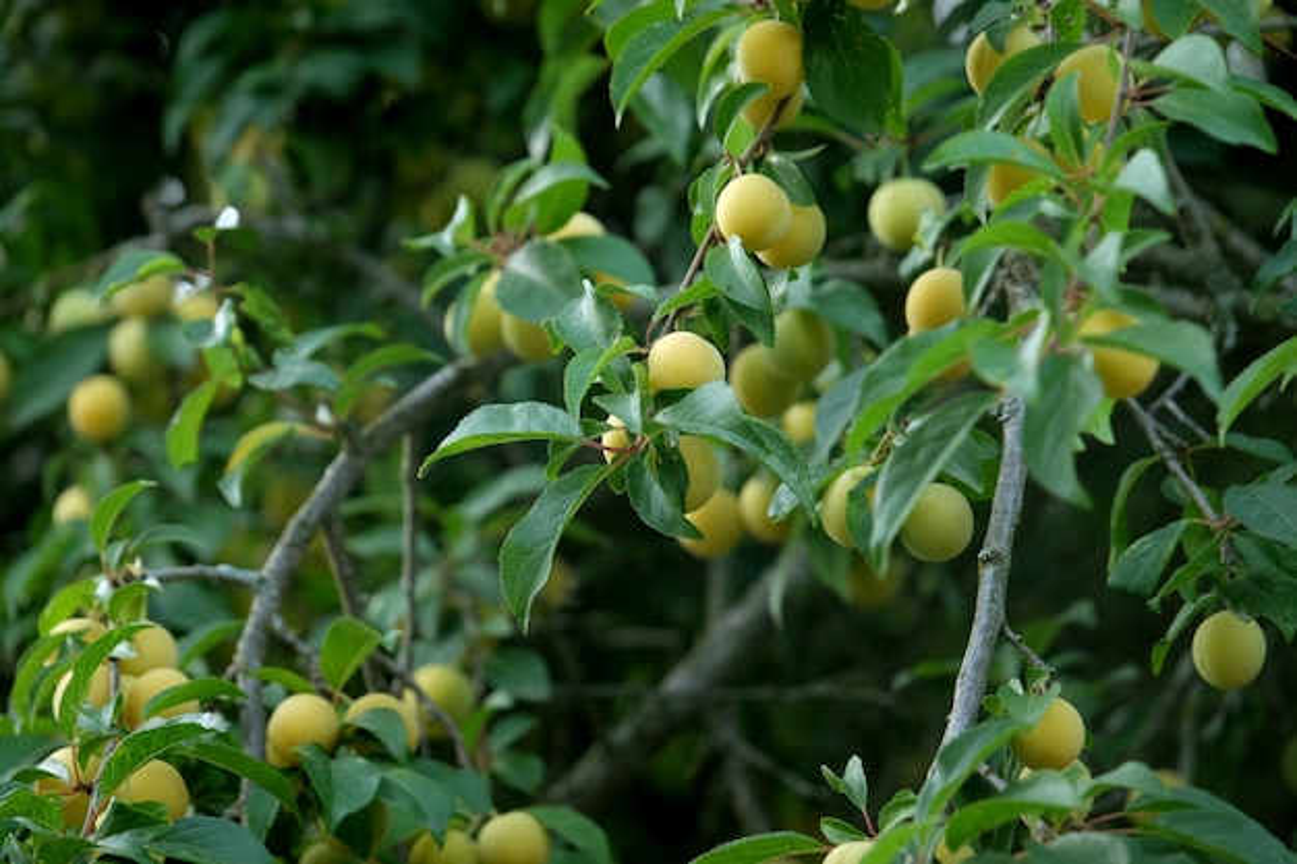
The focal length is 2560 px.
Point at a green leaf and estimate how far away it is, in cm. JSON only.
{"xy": [541, 537], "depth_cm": 86.7}
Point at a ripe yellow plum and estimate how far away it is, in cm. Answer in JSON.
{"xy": [1117, 361], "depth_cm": 75.3}
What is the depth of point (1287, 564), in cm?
92.4
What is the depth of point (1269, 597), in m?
0.919
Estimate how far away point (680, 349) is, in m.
0.868
